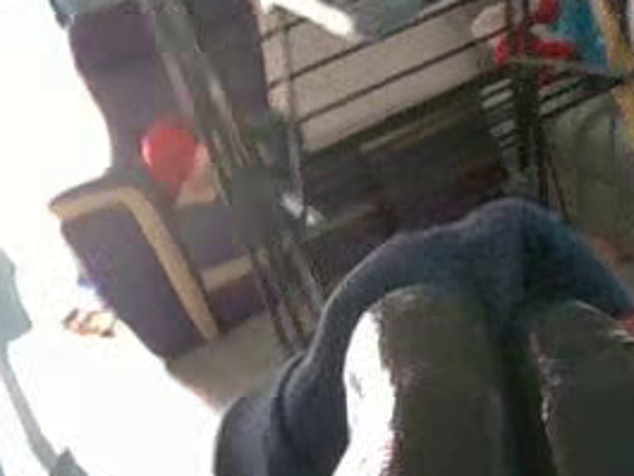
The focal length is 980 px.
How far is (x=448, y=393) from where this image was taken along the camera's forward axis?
0.236ft

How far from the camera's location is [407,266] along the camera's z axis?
10.1 centimetres

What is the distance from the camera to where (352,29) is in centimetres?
67.4

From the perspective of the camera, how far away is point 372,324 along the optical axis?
9.1 centimetres

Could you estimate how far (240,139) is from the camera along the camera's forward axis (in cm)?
132.7

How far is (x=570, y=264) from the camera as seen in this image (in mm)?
106
